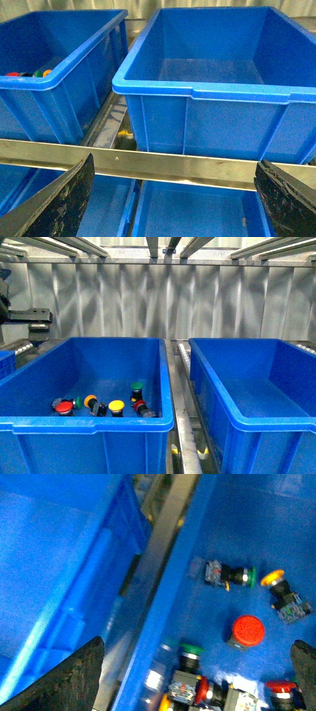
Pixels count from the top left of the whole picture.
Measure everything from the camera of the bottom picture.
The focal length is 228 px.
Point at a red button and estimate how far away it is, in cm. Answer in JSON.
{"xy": [247, 630], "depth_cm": 26.2}
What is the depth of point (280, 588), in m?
0.319
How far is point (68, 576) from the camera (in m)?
0.216
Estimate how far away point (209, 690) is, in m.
0.287
